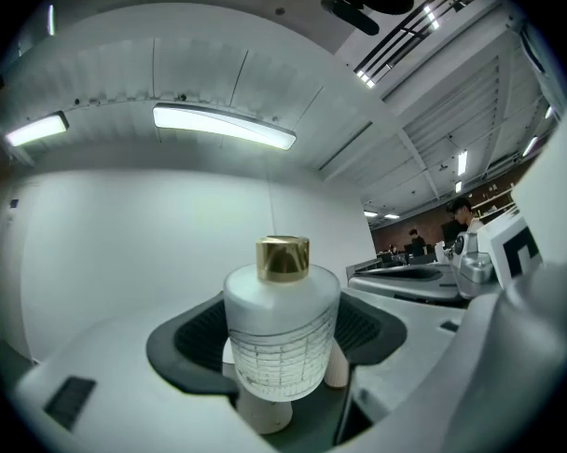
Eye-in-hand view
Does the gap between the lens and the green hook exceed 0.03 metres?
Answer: I can't spot any green hook.
